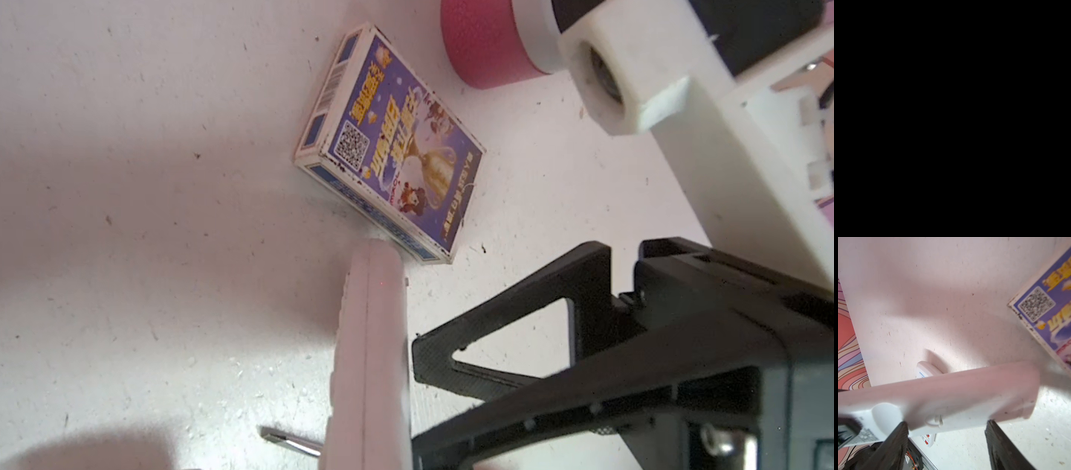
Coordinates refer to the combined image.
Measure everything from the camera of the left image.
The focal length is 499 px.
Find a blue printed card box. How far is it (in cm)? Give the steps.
Position in the image: (391, 141)
Edge pixels: (352, 207), (436, 97)
Span in pixels = sqrt((436 - 352)^2 + (207 - 97)^2) = 138 px
Actual span: about 6.3 cm
Distance = focal length * actual span / span in pixels = 499 * 6.3 / 138 = 22.8 cm
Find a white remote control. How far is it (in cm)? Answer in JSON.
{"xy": [367, 404], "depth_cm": 10.8}
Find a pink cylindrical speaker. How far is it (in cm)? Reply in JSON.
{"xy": [484, 22], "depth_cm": 23.5}
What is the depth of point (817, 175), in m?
0.13
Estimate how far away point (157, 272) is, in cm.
16.8
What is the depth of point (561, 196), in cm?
33.8
